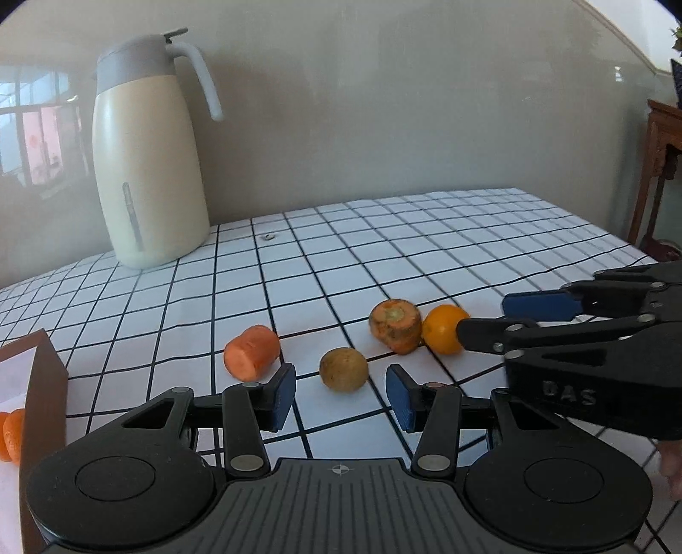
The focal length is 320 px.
The camera sees the point at 347,365 at a depth of 7 inches.
For the point at 209,207 versus the point at 300,299, the deeper object is the point at 209,207.
Of the point at 371,413 and the point at 282,138, the camera is closer to the point at 371,413.
The camera depth at the point at 434,208 is 17 inches.
